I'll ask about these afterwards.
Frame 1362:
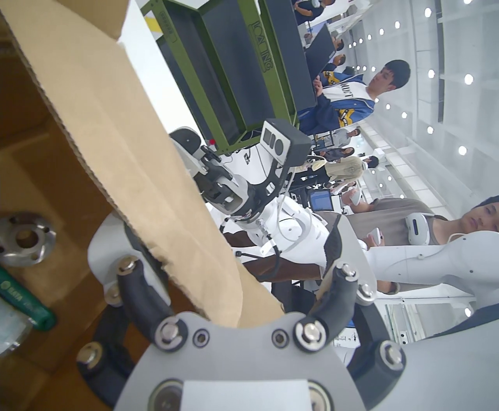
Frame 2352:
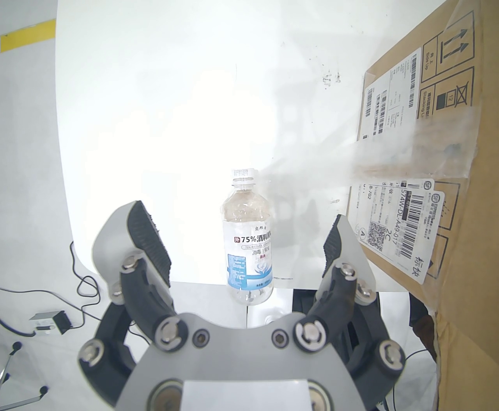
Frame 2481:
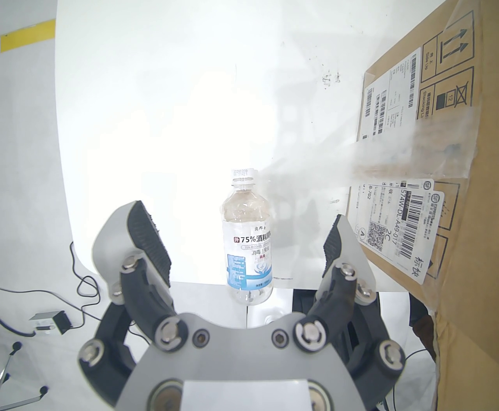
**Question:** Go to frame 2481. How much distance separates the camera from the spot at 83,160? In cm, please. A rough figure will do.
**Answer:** 28cm

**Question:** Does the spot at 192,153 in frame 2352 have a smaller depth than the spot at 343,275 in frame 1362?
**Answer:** No

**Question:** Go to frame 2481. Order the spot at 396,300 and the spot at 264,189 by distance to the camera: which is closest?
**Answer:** The spot at 264,189

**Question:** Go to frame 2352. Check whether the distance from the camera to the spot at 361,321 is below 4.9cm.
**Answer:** No

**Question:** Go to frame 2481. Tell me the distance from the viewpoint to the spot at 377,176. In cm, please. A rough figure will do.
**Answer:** 21cm

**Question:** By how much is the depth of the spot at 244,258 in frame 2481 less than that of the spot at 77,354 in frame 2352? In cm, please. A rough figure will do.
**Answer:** 91cm

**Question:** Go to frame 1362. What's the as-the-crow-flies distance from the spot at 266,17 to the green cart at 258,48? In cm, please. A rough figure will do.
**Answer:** 35cm

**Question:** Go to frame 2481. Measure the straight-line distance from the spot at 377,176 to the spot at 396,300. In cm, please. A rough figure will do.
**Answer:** 67cm

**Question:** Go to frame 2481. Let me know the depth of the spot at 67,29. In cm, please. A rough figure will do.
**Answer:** 24cm

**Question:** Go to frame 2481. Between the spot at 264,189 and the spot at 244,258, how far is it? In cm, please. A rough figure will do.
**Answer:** 11cm

